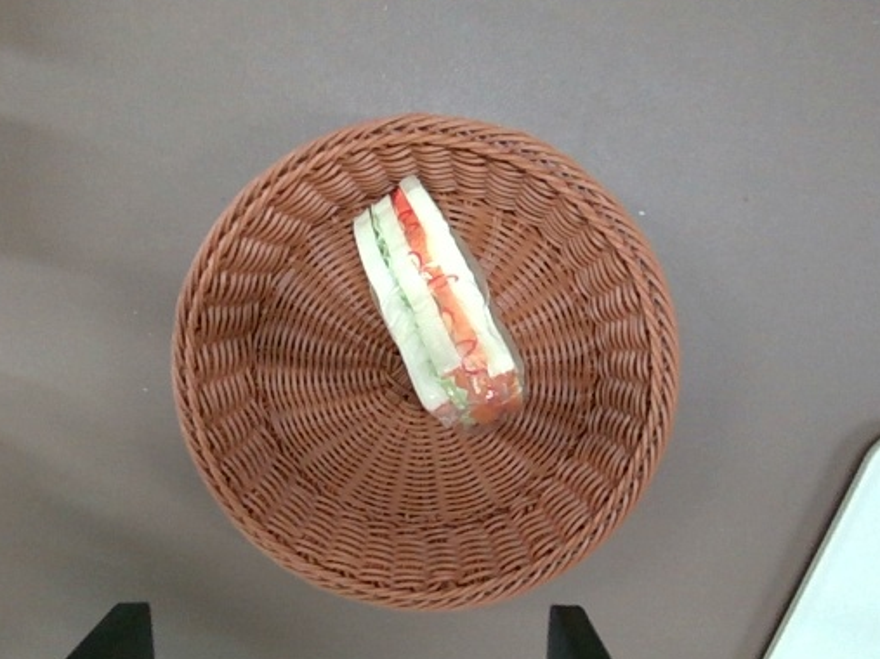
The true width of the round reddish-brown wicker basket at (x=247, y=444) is 29.0 cm.
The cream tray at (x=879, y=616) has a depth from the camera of 46.4 cm.
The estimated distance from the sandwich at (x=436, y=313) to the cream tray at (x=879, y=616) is 39.3 cm.
